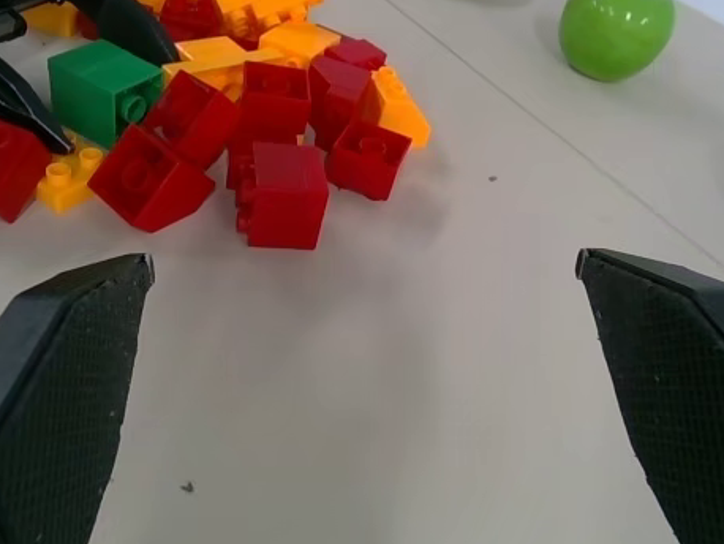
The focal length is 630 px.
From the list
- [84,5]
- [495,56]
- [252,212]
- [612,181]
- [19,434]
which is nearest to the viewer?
[19,434]

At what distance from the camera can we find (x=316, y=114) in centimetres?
30.5

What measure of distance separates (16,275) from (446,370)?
0.516 ft

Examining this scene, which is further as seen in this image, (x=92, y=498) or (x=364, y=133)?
(x=364, y=133)

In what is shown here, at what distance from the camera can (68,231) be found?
23.6 centimetres

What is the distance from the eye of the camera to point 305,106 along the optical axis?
276 mm

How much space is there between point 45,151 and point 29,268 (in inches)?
1.82

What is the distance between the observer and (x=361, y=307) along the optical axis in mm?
244

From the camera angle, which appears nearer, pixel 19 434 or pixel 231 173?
pixel 19 434

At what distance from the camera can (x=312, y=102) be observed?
0.30 metres

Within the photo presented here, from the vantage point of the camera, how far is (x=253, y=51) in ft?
0.99

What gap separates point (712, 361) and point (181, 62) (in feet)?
0.86

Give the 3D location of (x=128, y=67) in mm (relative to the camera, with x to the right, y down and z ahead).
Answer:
(-100, -88, 260)

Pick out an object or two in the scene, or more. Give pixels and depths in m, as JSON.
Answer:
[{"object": "green block", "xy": [105, 90], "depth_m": 0.245}]

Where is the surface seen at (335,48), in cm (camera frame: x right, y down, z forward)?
(-1.4, -11.9, 32.6)

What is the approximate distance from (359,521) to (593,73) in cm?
37.8

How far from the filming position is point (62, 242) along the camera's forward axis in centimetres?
23.2

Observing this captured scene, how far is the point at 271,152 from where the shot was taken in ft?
0.81
